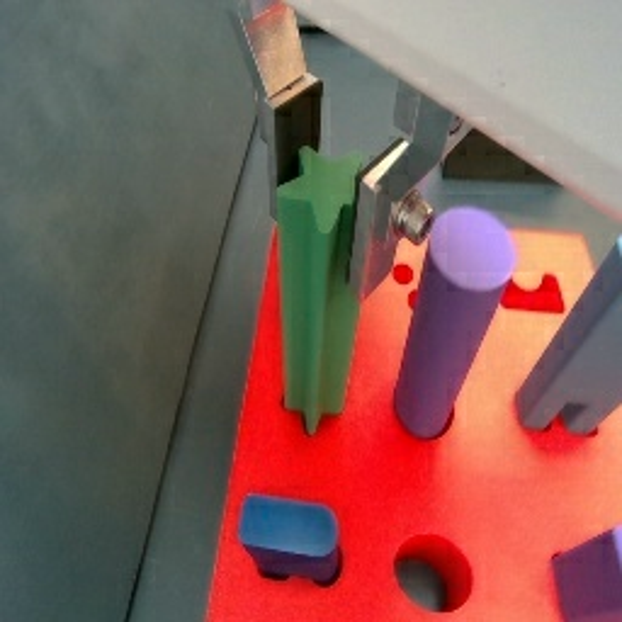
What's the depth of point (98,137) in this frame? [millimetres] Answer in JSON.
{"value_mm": 284}
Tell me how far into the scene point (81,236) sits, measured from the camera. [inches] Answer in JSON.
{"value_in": 10.1}
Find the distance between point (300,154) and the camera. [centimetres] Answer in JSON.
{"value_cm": 14.5}
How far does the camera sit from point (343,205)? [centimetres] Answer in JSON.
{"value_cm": 13.0}
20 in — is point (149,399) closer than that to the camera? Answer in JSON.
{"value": true}
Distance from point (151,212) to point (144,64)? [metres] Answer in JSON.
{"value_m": 0.112}
